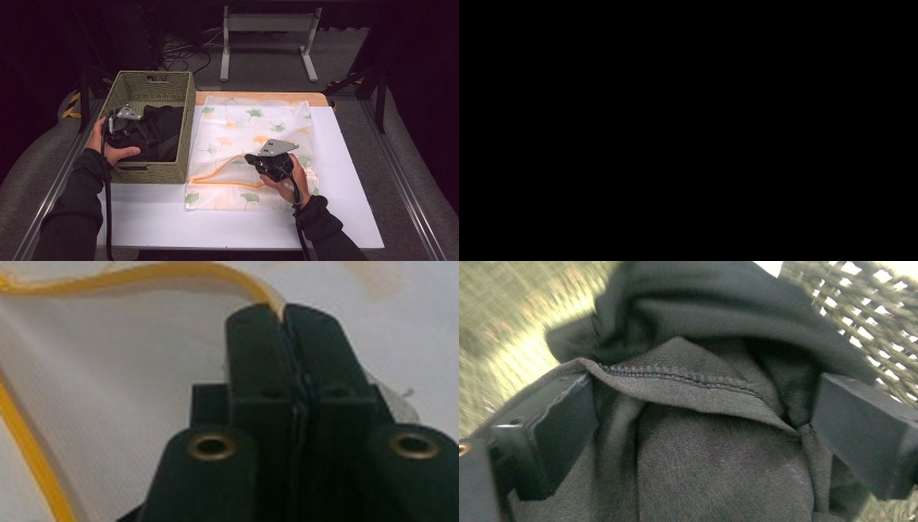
(1) Camera-to-point (x=420, y=379) range (inches)?
Solution: 8.7 inches
(2) Could you work out the distance between point (x=420, y=379) and point (x=329, y=472) (inches)?
Solution: 5.9 inches
(3) what depth is point (x=153, y=344) at
In inches, please.
Solution: 8.3 inches
(4) From the camera's point of view, is point (x=401, y=262) or point (x=6, y=491) farther away?
Solution: Point (x=401, y=262)
(5) Point (x=6, y=491) and point (x=153, y=344): distance (inches)?
Solution: 2.7 inches
